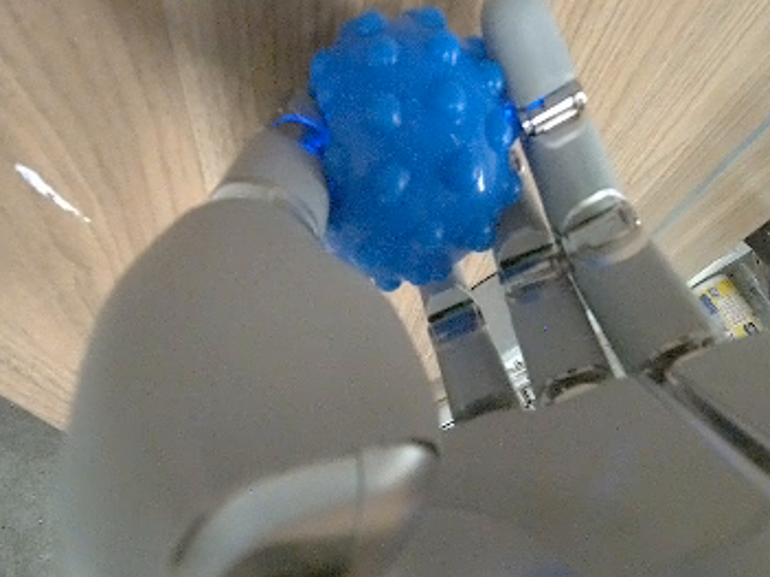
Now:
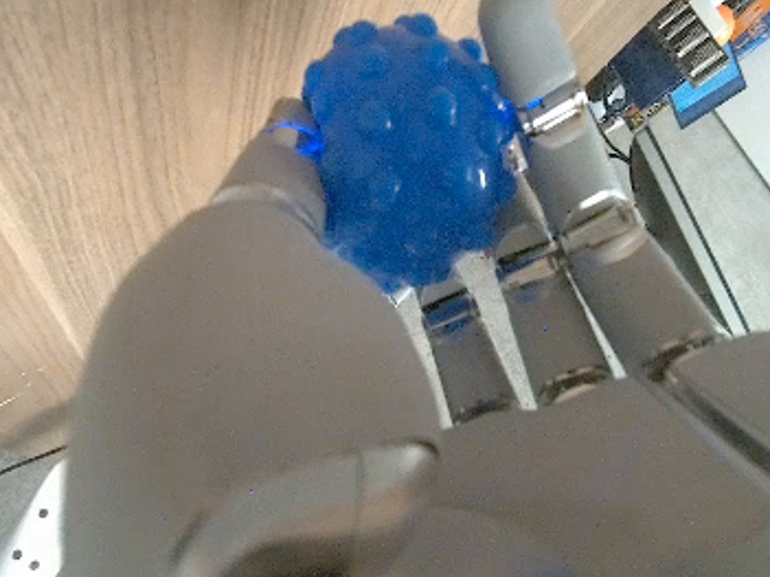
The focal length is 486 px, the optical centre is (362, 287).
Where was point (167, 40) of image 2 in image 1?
hidden
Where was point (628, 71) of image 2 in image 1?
out of view
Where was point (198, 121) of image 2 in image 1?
hidden
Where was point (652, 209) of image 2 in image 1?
out of view
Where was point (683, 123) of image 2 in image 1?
out of view
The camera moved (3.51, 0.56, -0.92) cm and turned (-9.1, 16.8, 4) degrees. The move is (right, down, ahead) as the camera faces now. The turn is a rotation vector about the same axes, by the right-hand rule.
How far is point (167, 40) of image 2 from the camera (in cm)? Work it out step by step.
In image 1: hidden, so can't triangulate
Depth ≈ 18.5 cm
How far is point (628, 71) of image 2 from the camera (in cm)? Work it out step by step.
In image 1: out of view, so can't triangulate
Depth ≈ 73.2 cm
